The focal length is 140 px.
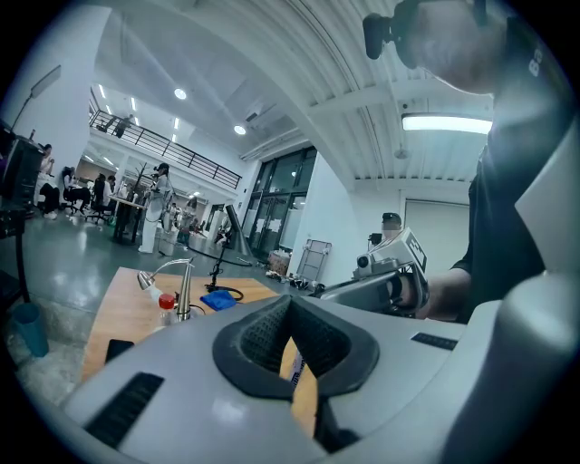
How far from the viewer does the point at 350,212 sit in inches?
111.89

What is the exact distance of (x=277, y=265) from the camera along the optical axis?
345.2 cm

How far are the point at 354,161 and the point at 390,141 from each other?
777 millimetres

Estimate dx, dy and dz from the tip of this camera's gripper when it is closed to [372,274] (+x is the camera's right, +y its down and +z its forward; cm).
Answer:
(10.8, 0.9, 6.4)

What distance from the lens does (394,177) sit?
224.2 centimetres

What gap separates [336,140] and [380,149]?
27.91 inches

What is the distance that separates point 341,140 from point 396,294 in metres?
2.395

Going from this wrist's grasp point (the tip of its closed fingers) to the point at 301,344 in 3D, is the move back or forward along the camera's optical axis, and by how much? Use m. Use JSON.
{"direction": "back", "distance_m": 0.029}

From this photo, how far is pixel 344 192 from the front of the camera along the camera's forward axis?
2993 millimetres

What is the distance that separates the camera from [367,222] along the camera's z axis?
2.591 metres

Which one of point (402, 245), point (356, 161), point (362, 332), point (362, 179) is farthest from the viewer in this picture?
point (362, 179)

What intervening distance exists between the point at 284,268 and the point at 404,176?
132.88 inches

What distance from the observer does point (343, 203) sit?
9.771 ft

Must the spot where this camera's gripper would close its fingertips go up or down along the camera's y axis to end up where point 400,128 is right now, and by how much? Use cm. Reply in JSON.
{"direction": "up", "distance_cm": 136.7}

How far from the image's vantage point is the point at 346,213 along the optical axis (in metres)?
2.894

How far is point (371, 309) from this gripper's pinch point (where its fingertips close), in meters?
0.081

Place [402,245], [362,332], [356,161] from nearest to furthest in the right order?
[362,332]
[402,245]
[356,161]

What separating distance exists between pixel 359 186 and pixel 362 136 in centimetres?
130.7

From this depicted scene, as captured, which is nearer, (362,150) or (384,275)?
(384,275)

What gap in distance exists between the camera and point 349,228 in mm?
2799

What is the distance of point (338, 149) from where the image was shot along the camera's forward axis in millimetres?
2042

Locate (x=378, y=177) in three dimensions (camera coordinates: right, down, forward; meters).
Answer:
(1.824, -1.107, 2.460)

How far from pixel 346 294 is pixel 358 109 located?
2.080 m

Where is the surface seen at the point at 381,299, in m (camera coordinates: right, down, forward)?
(0.096, 0.073, 0.121)

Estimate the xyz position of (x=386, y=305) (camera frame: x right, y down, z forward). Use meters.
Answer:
(0.104, 0.082, 0.120)

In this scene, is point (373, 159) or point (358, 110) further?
point (373, 159)
